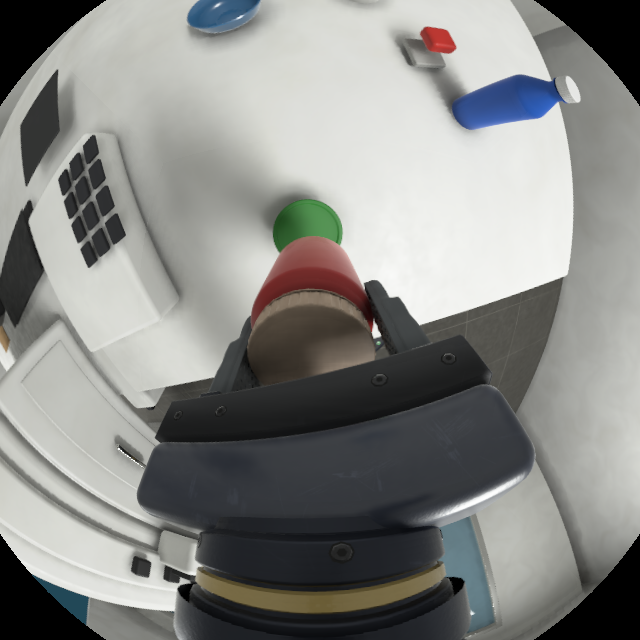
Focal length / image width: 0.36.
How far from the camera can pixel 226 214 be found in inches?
12.83

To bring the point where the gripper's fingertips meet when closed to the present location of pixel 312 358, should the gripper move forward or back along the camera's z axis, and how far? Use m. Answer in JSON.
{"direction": "back", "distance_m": 0.044}

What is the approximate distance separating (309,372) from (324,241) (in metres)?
0.115

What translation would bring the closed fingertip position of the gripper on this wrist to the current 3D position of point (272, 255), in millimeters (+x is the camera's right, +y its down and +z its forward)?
(-74, -100, 211)

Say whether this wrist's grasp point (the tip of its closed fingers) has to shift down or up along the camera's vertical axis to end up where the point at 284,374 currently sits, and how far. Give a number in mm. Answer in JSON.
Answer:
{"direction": "down", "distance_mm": 35}

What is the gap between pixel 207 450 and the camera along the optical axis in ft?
0.174

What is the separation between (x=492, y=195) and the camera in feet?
1.002

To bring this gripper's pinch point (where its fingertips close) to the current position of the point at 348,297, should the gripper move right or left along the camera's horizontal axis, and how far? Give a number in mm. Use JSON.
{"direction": "right", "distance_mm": 19}

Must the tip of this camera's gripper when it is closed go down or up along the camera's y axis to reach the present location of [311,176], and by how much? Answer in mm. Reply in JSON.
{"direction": "up", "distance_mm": 209}

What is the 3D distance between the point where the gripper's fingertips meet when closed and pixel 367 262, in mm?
255

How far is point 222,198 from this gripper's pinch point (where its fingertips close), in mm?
286

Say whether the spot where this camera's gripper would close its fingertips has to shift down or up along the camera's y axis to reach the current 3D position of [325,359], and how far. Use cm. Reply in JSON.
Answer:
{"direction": "down", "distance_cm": 2.6}

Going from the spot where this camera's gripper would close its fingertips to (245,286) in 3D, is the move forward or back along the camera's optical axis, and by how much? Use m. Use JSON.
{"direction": "forward", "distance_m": 0.237}

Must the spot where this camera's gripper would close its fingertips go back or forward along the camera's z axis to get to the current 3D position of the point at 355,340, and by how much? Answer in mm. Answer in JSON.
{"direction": "back", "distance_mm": 49}

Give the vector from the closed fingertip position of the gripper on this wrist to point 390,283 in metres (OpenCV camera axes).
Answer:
(0.130, -0.059, 0.244)

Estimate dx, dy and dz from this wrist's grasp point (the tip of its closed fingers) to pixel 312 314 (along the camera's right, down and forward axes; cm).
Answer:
(0.1, 0.4, -5.7)

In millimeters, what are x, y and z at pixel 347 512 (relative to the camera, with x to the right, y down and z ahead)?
(5, 36, 33)

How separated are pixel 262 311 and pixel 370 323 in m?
0.062

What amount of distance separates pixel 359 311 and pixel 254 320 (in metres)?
0.060

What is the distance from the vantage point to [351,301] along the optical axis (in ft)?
0.394
